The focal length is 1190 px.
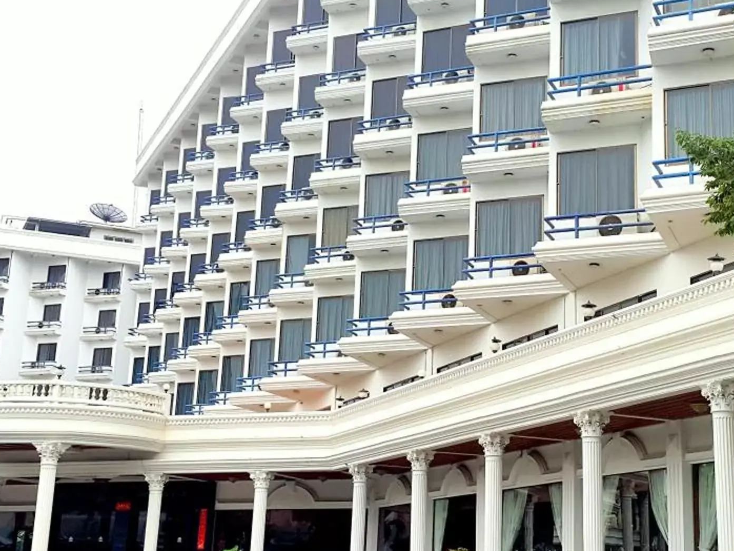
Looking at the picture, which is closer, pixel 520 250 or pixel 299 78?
pixel 520 250

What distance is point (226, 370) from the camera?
51.2m

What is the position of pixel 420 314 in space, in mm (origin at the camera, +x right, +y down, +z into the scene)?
(1468, 1061, 32650)

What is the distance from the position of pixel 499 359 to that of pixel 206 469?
45.3 ft

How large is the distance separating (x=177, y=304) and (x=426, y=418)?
107 feet

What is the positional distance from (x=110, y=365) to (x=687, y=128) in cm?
5610

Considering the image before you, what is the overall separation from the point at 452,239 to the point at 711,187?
63.1 feet

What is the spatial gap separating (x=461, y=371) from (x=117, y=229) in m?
58.5

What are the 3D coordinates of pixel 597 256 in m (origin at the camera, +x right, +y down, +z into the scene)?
(4.96, -0.41, 25.38)

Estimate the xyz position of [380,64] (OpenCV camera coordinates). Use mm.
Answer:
(479, -7178, 40548)

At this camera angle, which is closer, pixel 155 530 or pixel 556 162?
pixel 556 162

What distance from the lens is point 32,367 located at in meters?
73.5

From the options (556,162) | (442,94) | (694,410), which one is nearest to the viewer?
(694,410)

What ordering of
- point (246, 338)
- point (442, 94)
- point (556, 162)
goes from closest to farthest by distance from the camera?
point (556, 162) → point (442, 94) → point (246, 338)

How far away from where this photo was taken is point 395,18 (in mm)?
41306

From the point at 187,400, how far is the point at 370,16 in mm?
21310

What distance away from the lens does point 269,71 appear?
174 ft

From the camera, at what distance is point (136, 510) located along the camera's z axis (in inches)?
1577

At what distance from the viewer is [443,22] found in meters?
36.8

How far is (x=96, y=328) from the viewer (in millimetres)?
74858

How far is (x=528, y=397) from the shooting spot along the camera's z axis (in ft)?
76.1

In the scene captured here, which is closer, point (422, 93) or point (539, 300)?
point (539, 300)

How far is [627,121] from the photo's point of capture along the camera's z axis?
26.5m
